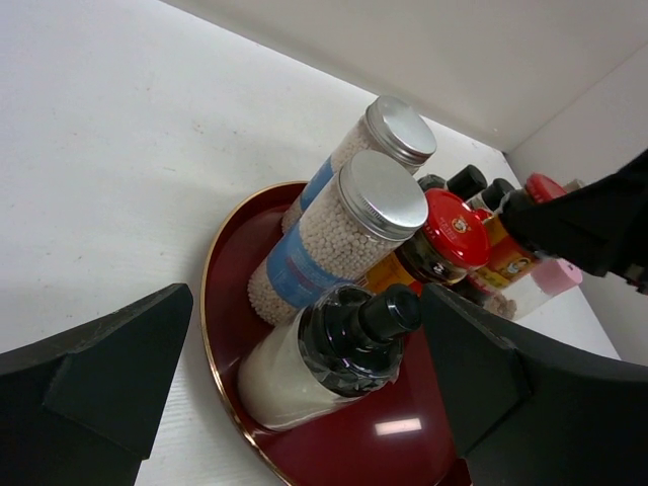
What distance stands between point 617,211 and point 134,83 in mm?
412

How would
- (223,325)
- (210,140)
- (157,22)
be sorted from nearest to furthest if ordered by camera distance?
(223,325)
(210,140)
(157,22)

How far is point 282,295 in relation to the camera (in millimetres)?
281

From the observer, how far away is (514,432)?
7.8cm

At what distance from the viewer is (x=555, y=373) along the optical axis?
0.065m

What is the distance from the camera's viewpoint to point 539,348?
0.268 feet

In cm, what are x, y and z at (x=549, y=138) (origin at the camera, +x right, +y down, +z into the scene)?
(49.7, -23.6, 83.5)

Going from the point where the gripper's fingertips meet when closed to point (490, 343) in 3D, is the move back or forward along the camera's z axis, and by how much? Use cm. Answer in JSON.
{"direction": "back", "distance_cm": 6.1}

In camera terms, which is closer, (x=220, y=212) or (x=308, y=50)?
(x=220, y=212)

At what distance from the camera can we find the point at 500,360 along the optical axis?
0.275 ft

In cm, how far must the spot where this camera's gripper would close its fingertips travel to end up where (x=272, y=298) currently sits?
14.4

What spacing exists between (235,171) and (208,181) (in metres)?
0.035

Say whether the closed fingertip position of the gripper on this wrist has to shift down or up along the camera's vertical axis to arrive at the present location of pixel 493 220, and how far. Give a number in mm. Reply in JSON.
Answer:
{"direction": "up", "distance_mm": 39}

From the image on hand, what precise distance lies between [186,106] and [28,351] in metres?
0.365

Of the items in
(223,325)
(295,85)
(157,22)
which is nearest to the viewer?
(223,325)

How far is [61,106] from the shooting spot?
0.321m

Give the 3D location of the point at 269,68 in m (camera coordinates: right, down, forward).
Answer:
(-0.063, -0.242, 0.527)

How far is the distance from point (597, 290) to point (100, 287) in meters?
0.810

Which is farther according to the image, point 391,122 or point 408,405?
point 408,405

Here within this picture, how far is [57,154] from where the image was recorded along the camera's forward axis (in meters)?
0.298

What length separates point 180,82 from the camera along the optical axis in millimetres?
416

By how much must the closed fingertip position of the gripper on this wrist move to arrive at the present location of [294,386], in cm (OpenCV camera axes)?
(-0.8, 6.1, 7.2)

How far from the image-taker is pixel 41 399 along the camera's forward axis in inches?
2.85

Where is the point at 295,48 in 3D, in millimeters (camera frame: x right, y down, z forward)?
(-33, -308, 602)

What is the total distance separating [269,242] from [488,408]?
284 millimetres

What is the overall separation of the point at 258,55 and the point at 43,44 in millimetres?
259

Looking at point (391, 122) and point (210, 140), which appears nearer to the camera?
point (391, 122)
